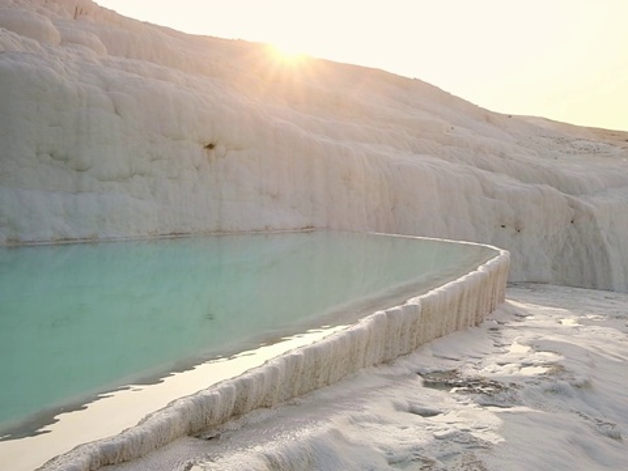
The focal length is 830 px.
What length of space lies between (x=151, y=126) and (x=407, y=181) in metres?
4.93

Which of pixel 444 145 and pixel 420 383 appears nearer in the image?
pixel 420 383

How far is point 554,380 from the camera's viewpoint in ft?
15.6

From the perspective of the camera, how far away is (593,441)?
3.99 meters

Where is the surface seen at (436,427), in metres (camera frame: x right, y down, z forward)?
(0.56, 0.87, 3.75)

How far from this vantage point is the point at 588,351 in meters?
5.84

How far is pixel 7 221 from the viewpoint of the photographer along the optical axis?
885cm

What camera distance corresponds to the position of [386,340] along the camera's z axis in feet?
15.7

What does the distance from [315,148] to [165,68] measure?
8.47 ft

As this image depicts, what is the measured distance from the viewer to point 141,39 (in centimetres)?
1545

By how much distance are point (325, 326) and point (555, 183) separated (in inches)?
537

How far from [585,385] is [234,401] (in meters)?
2.38

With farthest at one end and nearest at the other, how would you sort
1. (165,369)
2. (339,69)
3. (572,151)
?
(339,69)
(572,151)
(165,369)

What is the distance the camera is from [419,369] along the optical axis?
475 cm

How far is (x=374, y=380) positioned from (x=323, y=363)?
0.46m

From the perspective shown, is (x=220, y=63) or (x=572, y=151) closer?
(x=220, y=63)

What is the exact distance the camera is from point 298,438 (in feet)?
10.7

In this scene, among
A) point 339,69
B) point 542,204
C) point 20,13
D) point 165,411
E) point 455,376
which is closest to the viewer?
point 165,411

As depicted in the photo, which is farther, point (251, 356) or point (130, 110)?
point (130, 110)

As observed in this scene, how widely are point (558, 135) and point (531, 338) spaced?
25095mm

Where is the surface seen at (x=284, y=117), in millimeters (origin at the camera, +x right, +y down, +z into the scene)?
(-498, -2005, 14033)

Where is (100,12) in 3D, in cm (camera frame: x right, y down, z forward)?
(-449, -468, 1749)

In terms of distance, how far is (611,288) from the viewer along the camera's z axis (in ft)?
51.2
